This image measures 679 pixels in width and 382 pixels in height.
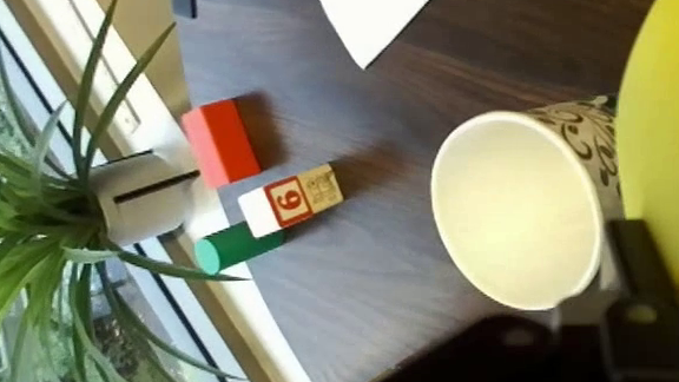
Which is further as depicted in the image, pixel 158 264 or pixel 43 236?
pixel 43 236

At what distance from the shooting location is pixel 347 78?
0.577 m

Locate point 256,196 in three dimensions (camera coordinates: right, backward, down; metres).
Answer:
(-0.052, -0.585, 0.003)

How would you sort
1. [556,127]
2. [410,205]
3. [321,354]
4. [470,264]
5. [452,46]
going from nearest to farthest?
[556,127] < [470,264] < [452,46] < [410,205] < [321,354]

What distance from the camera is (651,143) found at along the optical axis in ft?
0.497

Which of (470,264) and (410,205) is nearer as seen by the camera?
(470,264)

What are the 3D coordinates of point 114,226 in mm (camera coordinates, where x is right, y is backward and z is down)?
(-246, -1031, 40)

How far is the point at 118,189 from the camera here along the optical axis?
40.77 inches

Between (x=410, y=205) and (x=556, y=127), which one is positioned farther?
(x=410, y=205)

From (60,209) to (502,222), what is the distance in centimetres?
73.1

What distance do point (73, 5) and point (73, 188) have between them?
0.282 meters

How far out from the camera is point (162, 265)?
902 mm

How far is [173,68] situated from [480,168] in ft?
2.487

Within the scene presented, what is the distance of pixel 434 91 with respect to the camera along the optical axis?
0.523 m

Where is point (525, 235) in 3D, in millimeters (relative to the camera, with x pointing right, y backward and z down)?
(79, -362, 19)

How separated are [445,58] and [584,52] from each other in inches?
3.77

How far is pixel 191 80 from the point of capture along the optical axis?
0.702 m

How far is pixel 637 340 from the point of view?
4.52 inches

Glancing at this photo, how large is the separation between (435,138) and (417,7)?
8.1 cm

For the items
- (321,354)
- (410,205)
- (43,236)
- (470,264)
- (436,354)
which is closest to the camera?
(436,354)

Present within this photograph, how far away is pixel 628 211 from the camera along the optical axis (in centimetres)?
16.5

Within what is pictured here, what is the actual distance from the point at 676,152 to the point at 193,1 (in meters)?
0.568

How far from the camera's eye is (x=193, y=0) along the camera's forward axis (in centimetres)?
66.7
